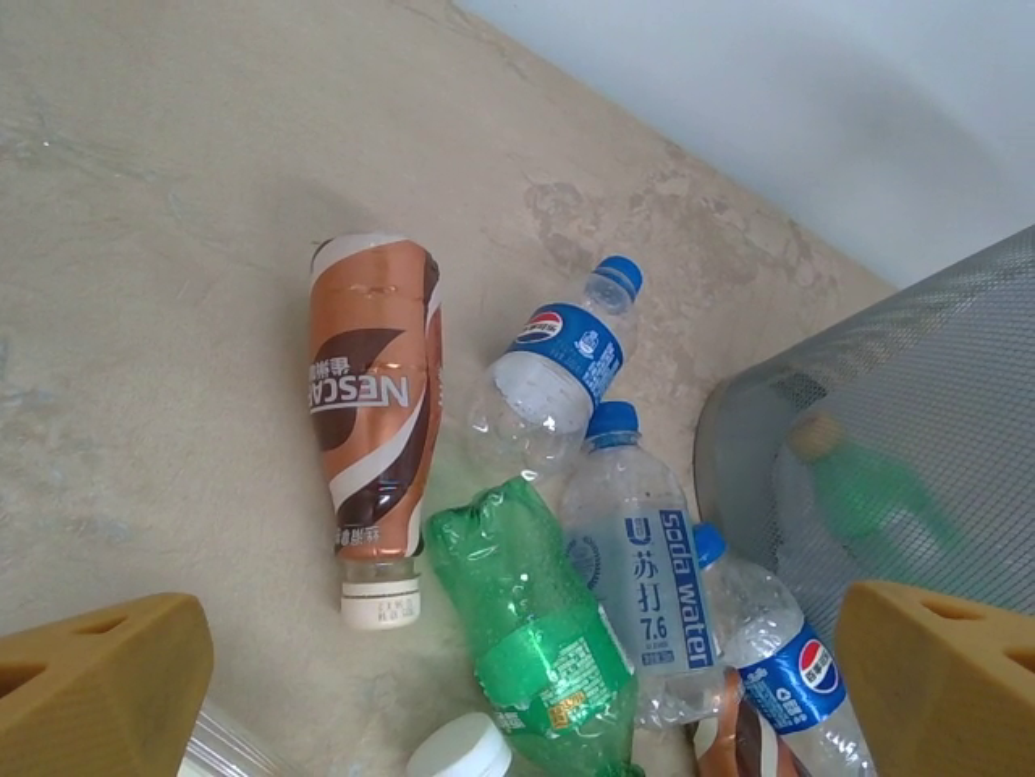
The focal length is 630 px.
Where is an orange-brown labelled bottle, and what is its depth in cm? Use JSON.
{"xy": [375, 335], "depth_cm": 25.7}
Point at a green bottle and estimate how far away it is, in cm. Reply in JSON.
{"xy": [552, 667], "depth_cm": 25.1}
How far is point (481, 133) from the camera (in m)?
0.422
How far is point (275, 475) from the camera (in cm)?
27.3
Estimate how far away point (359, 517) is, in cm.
25.3
